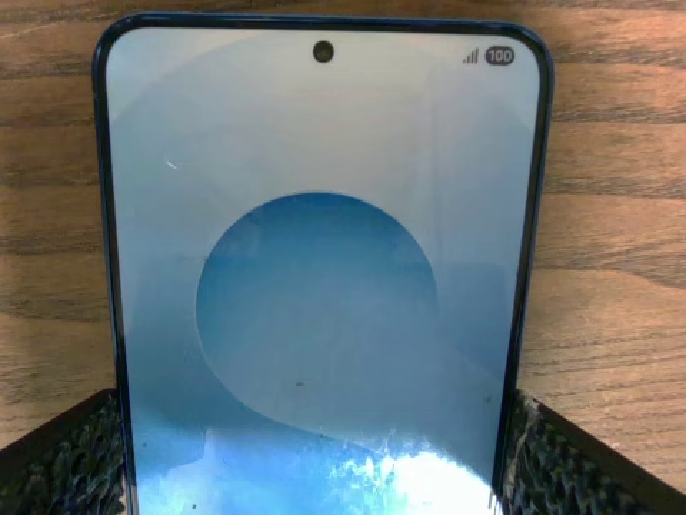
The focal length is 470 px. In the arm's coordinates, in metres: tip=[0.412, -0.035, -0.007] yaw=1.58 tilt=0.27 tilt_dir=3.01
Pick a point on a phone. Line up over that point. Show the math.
Phone: pixel (323, 142)
Where the gripper would land: (317, 422)
Gap right in the picture ~ 0.001 m
Gap up in the picture ~ 0.055 m
Picture right, in the arm's axes = (cos(yaw), sin(yaw)) = (cos(1.58), sin(1.58)) = (-0.009, 1.000)
Picture up, in the arm's axes = (-sin(yaw), cos(yaw)) = (-1.000, -0.009)
Move = gap right * picture right + gap up * picture up = 0.001 * (-0.009, 1.000) + 0.055 * (-1.000, -0.009) = (-0.055, 0.001) m
Target = tip + move = (0.412, -0.035) + (-0.055, 0.001) = (0.357, -0.034) m
Length of the move = sqrt((-0.055)**2 + 0.001**2) = 0.055 m
Lined up already (within 0.02 m)? 0.055 >= 0.02, so no
